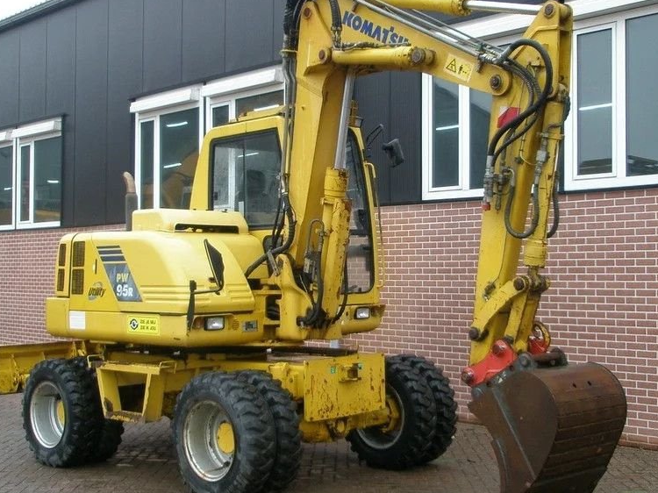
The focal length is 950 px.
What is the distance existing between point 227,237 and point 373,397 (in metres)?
1.78

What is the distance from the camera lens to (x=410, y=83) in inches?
428

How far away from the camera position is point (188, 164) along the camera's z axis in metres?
12.4

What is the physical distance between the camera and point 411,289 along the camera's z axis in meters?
10.8

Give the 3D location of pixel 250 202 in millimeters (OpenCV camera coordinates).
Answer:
(-675, -380, 8132)

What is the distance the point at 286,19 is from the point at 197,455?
3.46 metres

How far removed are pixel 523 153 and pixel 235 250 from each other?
2.76 metres

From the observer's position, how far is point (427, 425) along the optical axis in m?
7.69

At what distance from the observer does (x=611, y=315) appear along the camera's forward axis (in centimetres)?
907

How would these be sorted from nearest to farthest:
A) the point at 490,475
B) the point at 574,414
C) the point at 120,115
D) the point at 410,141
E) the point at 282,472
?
the point at 574,414
the point at 282,472
the point at 490,475
the point at 410,141
the point at 120,115

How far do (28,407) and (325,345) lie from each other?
11.6ft

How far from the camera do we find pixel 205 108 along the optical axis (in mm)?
13534

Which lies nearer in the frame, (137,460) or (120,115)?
(137,460)

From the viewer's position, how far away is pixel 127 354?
8331mm

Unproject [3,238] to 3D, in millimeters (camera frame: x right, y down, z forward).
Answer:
(-5877, -151, 17054)

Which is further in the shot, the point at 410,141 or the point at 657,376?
the point at 410,141

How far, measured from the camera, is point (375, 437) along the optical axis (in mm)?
8083

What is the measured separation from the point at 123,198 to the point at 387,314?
18.1 ft

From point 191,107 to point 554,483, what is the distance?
31.5 ft

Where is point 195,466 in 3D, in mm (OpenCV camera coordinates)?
(-997, 1637, 7017)

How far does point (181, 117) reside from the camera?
14.1 meters

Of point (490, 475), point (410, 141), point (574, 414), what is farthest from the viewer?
point (410, 141)

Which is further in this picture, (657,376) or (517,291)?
(657,376)
